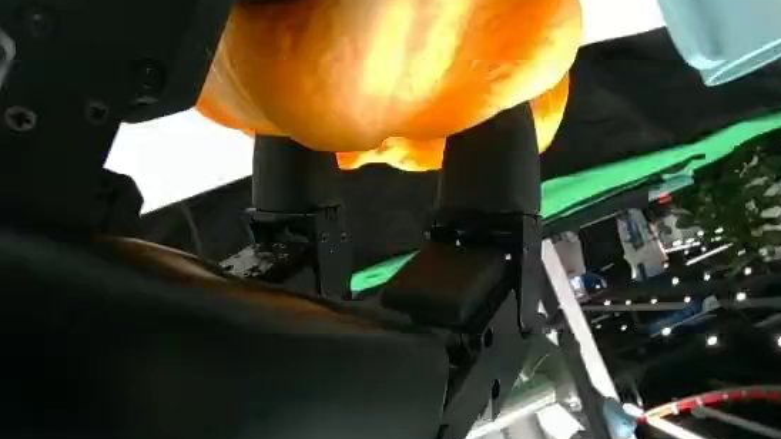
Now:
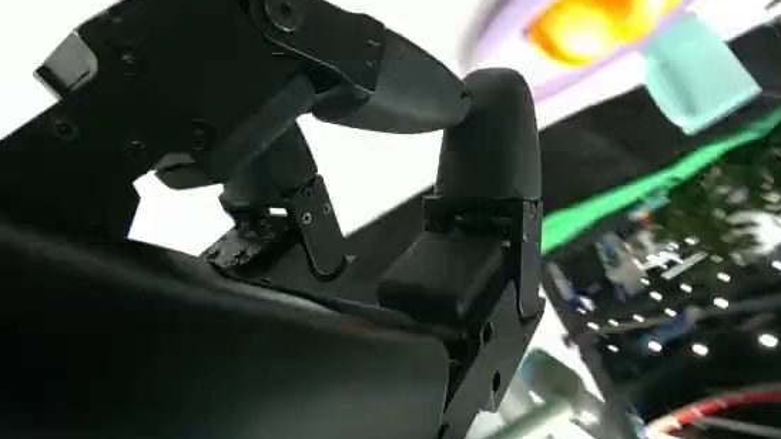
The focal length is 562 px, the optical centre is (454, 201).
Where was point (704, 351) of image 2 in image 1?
[716, 342]
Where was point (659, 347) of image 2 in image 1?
[669, 332]
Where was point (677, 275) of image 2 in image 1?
[698, 262]
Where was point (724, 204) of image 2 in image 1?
[758, 196]
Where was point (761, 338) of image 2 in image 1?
[777, 338]
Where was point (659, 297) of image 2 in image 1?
[676, 281]
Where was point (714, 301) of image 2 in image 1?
[733, 293]
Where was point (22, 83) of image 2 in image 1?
out of view
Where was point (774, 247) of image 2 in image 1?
out of view
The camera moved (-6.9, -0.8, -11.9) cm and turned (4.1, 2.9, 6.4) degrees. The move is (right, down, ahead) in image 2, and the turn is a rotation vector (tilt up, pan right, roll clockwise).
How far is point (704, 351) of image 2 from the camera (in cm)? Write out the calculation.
Same point in image 1: (716, 342)
Lens distortion: small
Corrected for the turn = (716, 342) rotated by (-4.1, -2.9, -6.4) degrees = (703, 353)
Parallax in y = 353 - 351 = 2 px, too small to triangulate
Estimated depth ≈ 443.0 cm
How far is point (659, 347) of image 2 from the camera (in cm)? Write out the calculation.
Same point in image 1: (669, 332)
Lens distortion: small
Corrected for the turn = (669, 332) rotated by (-4.1, -2.9, -6.4) degrees = (656, 349)
Parallax in x = 656 - 659 = -3 px, too small to triangulate
Estimated depth ≈ 463.8 cm
